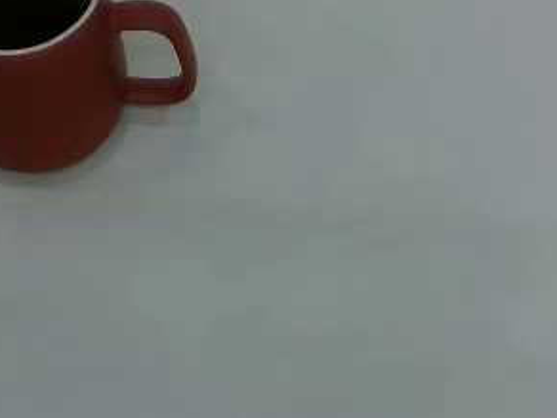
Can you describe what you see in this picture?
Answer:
A red mug with a handle sits at the upper left, partly out of view, on an otherwise empty pale surface.
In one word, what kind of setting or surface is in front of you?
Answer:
Tabletop
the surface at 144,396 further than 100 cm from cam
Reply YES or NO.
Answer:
NO
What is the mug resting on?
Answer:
a pale, smooth surface
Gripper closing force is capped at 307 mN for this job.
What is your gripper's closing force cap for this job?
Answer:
My closing force cap is 307 mN.
